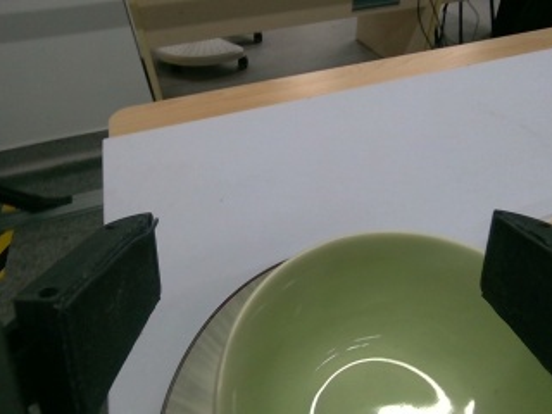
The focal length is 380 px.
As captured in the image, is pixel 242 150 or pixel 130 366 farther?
pixel 242 150

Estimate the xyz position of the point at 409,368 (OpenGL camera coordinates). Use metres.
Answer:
(0.061, -0.074, -0.170)

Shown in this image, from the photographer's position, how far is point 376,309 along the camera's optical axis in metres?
0.17

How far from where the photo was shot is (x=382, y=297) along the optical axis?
0.16 meters

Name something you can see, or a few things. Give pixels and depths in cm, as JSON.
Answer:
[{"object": "plate", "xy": [200, 380], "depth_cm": 16.3}, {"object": "bowl", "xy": [382, 328], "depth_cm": 16.9}]

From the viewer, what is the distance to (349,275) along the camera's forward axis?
0.514 feet

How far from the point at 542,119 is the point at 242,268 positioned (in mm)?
310

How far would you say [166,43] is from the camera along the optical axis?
48.65 inches

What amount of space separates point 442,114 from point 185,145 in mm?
238

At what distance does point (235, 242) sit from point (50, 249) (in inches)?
38.53

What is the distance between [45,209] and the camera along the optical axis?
1134 mm

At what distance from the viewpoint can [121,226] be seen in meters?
0.09

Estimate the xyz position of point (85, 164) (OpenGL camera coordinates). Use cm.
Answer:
(-65.1, 14.4, -128.5)

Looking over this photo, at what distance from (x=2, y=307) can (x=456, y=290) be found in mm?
1060

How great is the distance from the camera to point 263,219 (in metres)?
0.26

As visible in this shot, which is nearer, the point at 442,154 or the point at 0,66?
the point at 442,154

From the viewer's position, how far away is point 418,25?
149.5 cm

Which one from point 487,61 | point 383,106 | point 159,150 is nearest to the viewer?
point 159,150
